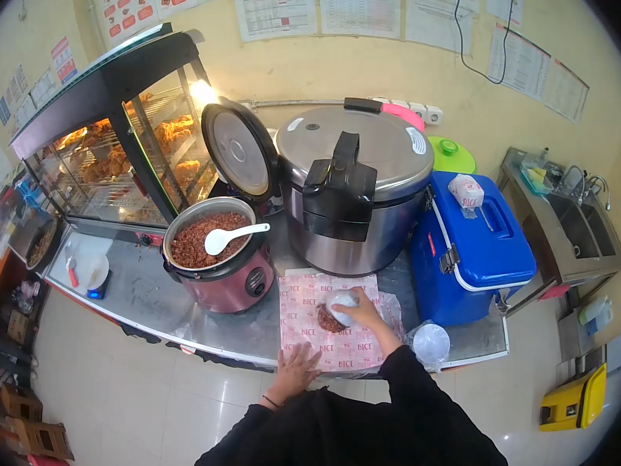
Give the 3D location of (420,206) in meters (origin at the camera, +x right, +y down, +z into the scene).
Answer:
(0.269, -0.063, 0.539)

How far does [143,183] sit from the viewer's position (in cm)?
46.3

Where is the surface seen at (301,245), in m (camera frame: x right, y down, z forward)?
(-0.025, 0.036, 0.690)

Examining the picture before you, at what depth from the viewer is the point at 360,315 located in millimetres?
484

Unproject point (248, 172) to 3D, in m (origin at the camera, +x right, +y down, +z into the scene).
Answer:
(-0.146, -0.143, 0.545)

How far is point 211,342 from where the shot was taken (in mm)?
539

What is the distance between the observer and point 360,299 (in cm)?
52.7

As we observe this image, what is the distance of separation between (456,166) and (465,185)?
254 millimetres

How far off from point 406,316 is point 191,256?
580mm

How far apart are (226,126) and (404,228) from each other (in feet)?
1.641

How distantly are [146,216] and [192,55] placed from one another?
551 mm

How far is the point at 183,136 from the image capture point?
57.3cm

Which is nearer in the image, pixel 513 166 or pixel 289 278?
pixel 289 278

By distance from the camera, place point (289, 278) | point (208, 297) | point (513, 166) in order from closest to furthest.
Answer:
point (208, 297)
point (289, 278)
point (513, 166)

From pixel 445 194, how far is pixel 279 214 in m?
0.527

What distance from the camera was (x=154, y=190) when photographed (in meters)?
0.489

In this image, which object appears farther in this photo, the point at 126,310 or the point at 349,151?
the point at 126,310

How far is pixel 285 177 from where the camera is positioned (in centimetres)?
49.1

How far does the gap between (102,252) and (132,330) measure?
0.743 m

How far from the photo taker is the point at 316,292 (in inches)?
24.95

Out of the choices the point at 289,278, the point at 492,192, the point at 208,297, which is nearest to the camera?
the point at 492,192

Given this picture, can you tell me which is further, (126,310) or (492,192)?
(126,310)

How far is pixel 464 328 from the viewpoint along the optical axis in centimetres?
51.7
